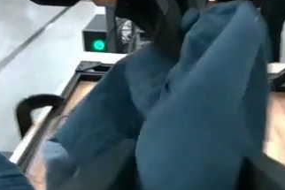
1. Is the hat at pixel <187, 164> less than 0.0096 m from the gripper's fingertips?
No
